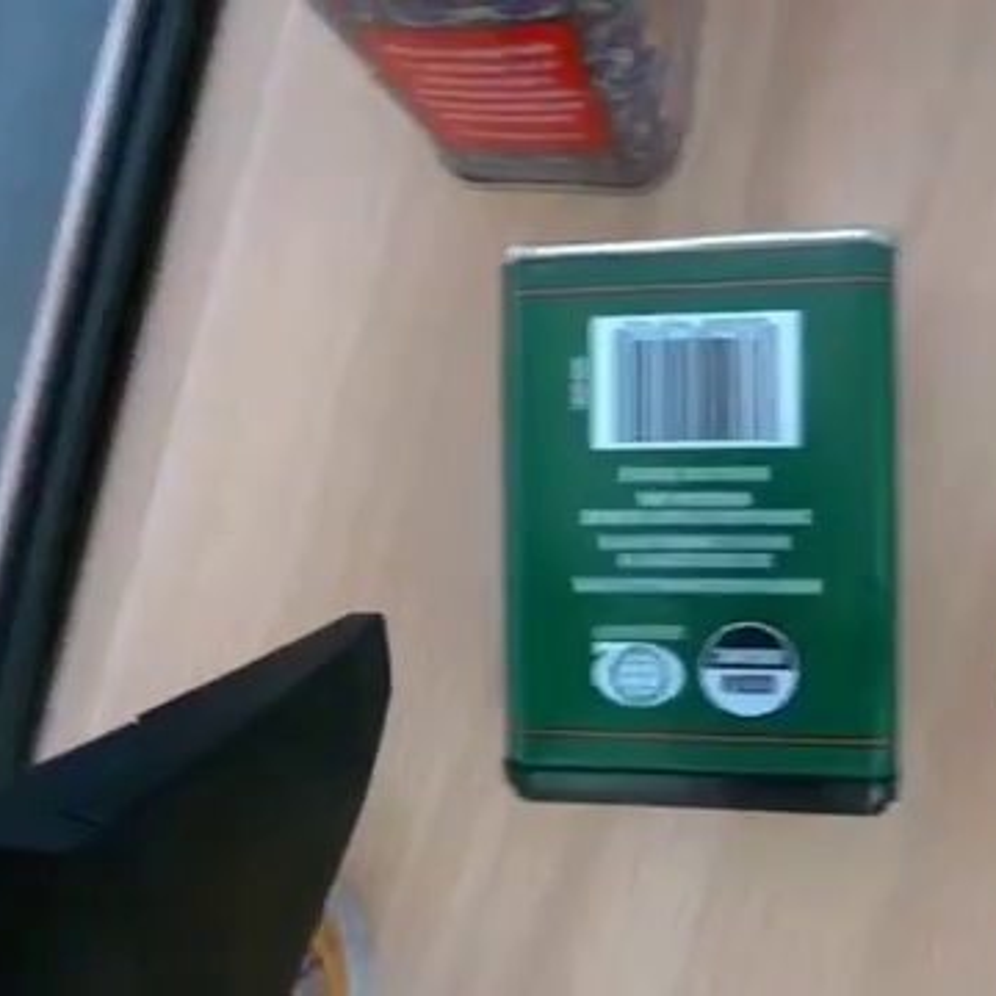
Whether the red tin near (521, 81) is to the gripper's right. No.
Say the move that gets the fingers lined up with the green tin near (704, 513). [metres] Approximately 0.005 m to the right and 0.012 m up.
Would the gripper still be short of the red tin near (521, 81) after advancing 0.01 m in the direction it points? Yes.
Give the up/down error between the gripper's forward axis and the red tin near (521, 81), measured in the wrist camera view. [metres] It's 0.068 m up.
